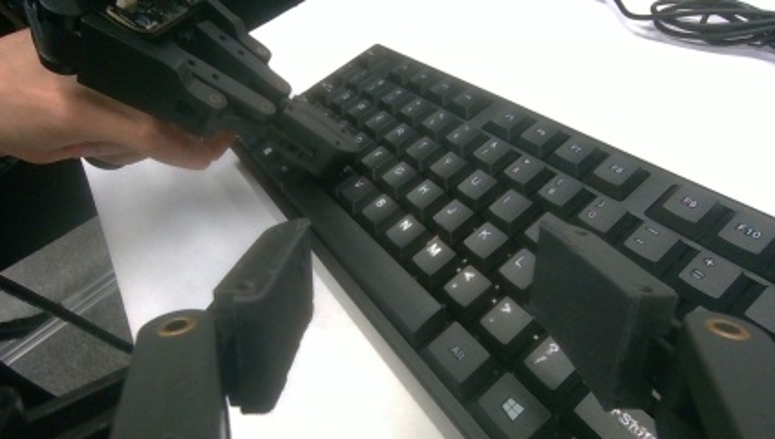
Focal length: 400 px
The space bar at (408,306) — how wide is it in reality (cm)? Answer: About 1.6 centimeters across.
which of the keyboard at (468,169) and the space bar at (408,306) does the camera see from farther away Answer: The keyboard is the farther one.
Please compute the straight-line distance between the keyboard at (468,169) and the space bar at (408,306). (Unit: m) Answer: It's about 0.073 meters.
